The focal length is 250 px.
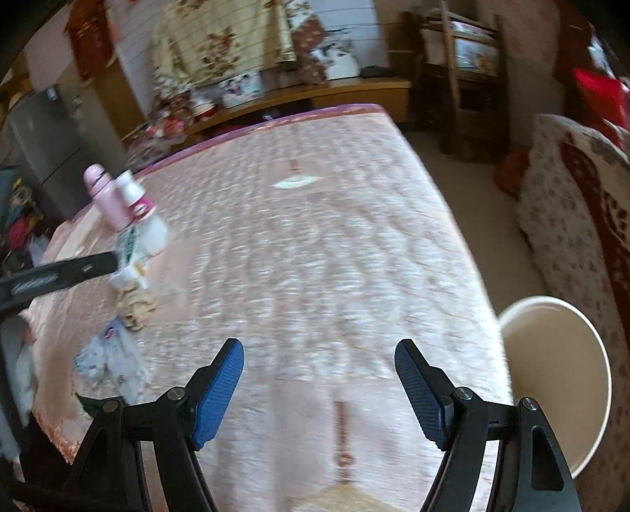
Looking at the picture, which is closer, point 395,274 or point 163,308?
point 395,274

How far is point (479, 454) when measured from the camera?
3.8 centimetres

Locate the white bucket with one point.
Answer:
[555,380]

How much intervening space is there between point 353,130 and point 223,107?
50.23 inches

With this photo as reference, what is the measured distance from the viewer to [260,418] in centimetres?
15.1

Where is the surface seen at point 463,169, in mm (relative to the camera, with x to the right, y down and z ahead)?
(755, -461, 1061)

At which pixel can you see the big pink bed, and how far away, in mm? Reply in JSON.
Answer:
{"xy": [313, 243], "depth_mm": 261}

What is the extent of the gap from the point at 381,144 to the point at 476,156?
1.064 meters

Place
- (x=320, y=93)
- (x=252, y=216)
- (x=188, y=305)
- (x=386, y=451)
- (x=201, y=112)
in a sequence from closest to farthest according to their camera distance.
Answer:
(x=386, y=451) < (x=188, y=305) < (x=252, y=216) < (x=320, y=93) < (x=201, y=112)

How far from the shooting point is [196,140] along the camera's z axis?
126.3cm

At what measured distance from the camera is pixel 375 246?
24.1 centimetres

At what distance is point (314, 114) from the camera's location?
604mm

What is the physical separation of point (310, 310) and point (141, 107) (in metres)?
2.066

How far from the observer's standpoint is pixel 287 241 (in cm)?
27.2

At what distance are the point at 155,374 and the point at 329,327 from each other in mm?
179

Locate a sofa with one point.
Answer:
[576, 219]

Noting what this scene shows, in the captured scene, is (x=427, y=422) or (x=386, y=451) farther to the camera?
(x=386, y=451)

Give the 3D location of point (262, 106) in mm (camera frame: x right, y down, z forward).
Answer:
(-286, -830, 1174)

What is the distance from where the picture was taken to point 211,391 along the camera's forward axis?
0.072 m

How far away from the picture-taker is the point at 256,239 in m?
0.286
